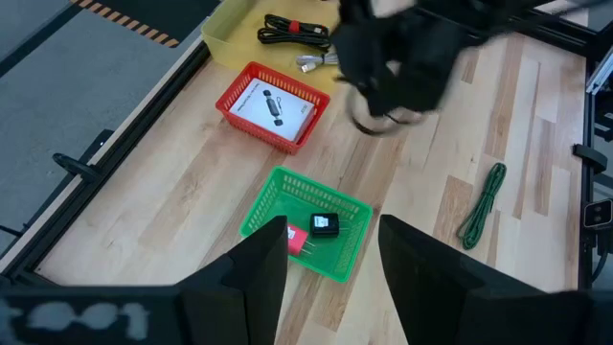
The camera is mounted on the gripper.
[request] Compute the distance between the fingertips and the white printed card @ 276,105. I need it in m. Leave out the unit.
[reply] 0.431
